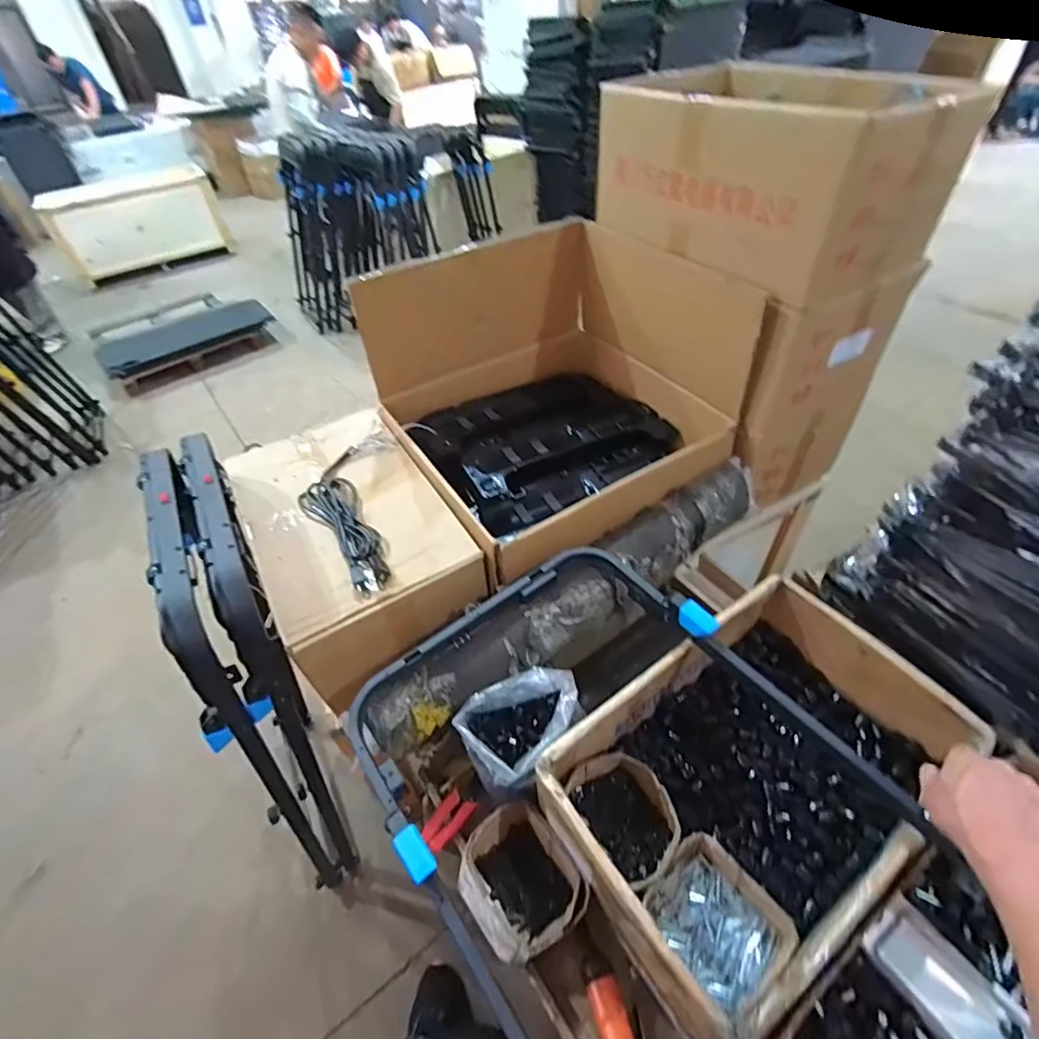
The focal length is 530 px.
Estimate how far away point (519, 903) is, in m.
0.696
